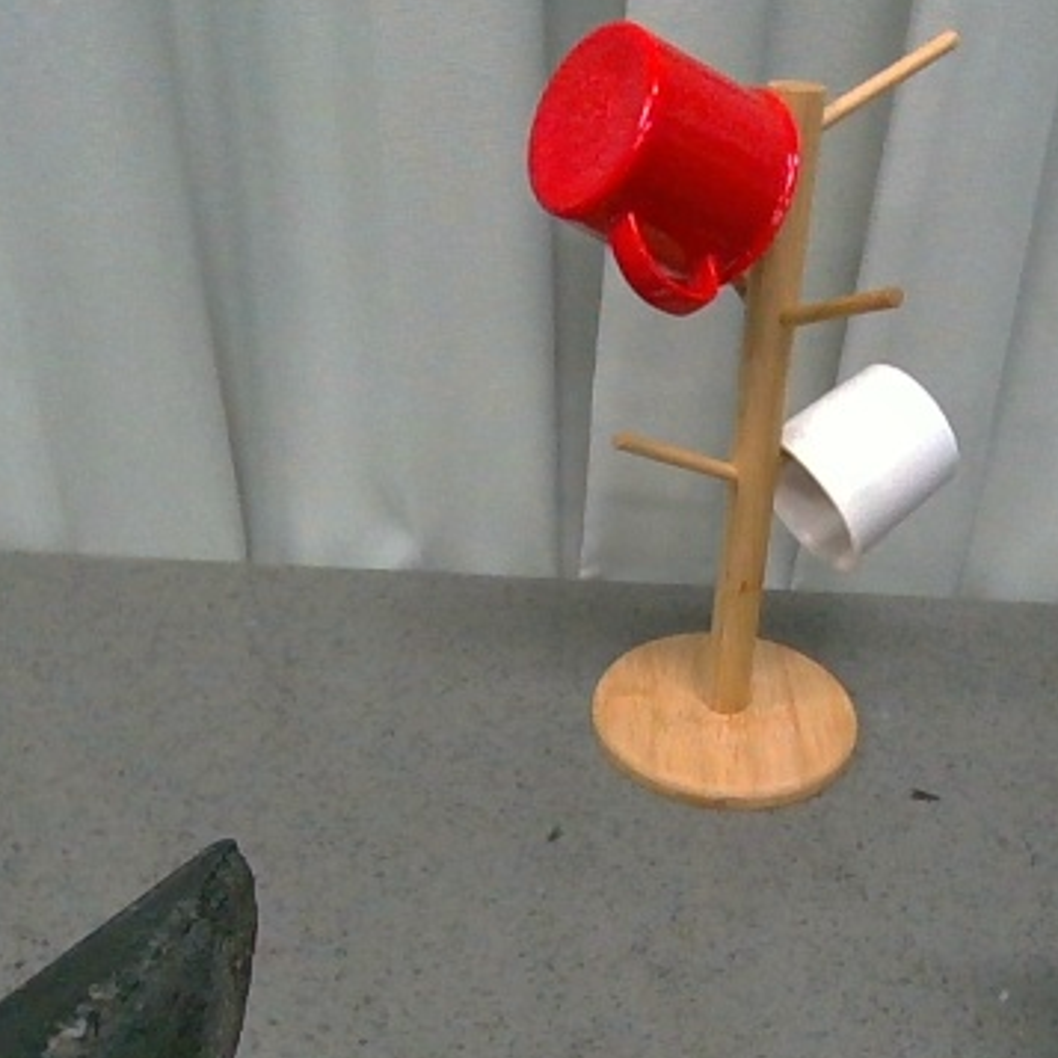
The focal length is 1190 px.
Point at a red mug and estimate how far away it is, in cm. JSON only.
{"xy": [653, 149], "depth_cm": 37.6}
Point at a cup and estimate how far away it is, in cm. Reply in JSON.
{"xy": [872, 446], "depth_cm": 50.4}
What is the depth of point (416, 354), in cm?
62.8
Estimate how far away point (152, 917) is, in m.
0.09
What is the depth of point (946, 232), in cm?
58.1
